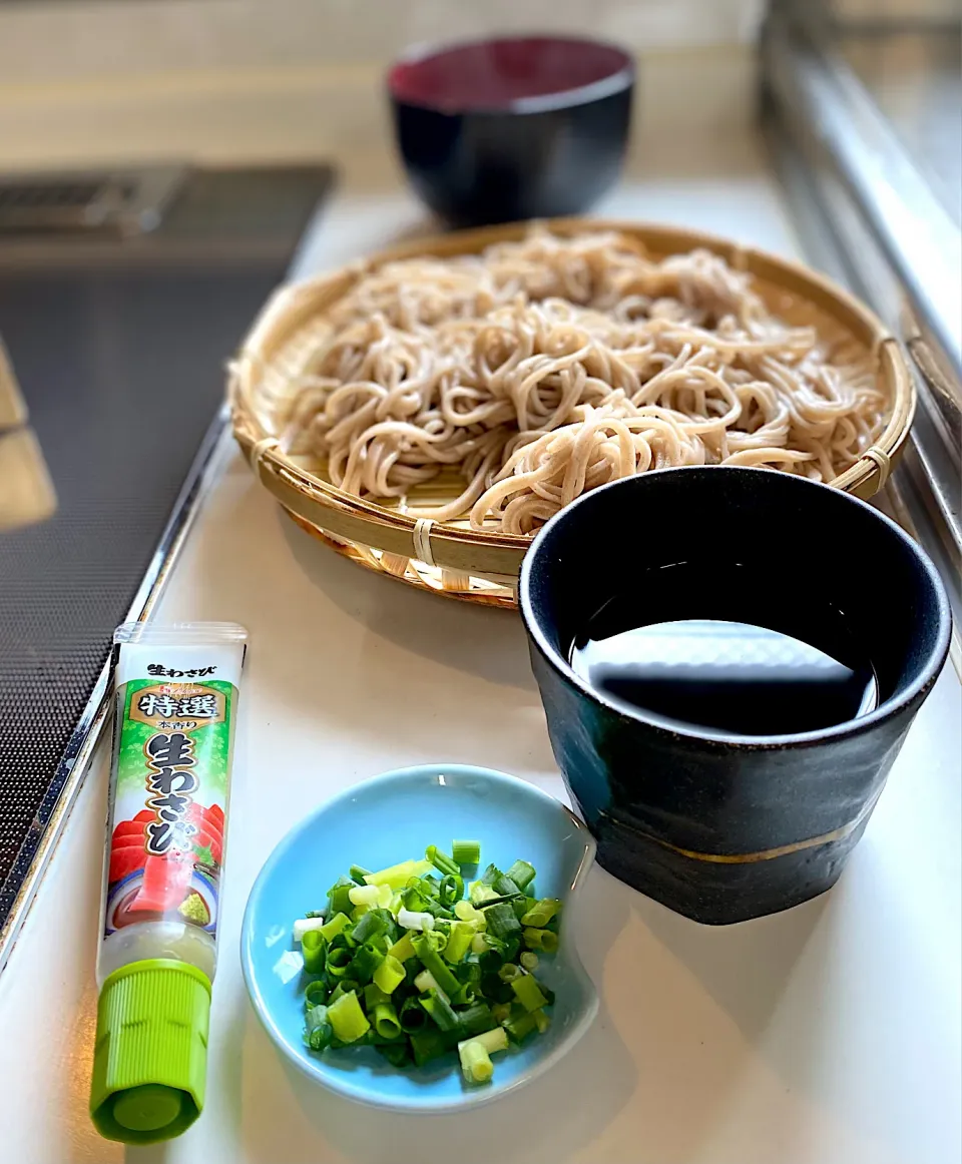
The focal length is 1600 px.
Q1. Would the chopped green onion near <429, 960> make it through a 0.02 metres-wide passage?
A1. no

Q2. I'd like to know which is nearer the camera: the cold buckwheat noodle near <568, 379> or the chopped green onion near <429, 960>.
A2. That's the chopped green onion.

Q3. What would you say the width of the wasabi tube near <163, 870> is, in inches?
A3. Approximately 1.1 inches.

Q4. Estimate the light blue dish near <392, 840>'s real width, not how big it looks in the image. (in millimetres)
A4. Looks like 86 millimetres.

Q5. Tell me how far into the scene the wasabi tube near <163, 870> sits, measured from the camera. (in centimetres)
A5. Approximately 37.7 centimetres.

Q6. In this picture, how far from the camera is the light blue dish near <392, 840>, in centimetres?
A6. Roughly 39.2 centimetres from the viewpoint.

